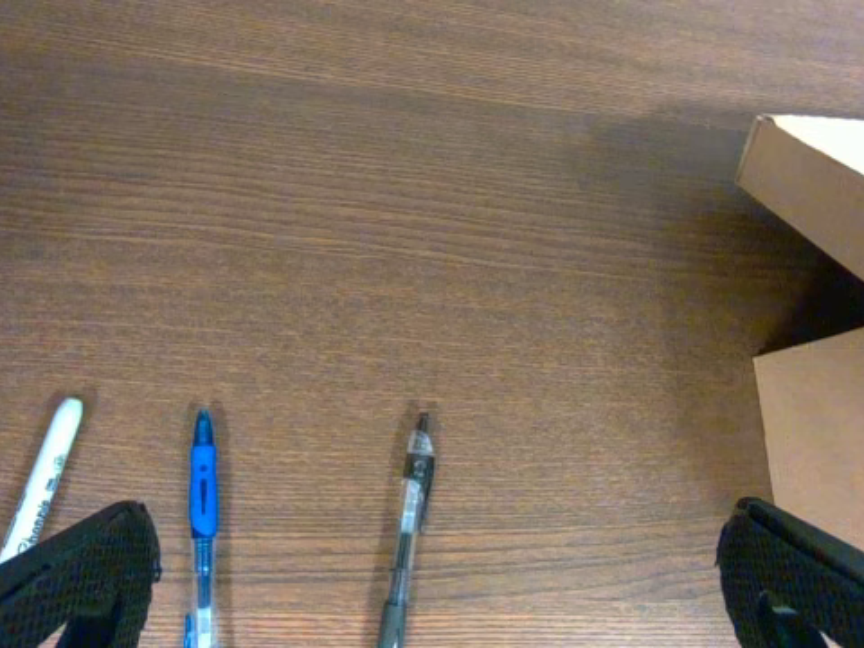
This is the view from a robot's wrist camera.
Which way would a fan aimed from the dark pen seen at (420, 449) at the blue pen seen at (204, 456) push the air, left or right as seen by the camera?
Left
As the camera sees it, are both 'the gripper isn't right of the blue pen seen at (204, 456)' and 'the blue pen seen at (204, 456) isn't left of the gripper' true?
No
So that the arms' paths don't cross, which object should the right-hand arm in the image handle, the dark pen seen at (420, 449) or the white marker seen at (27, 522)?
The dark pen
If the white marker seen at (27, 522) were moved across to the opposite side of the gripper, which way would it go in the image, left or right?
Right
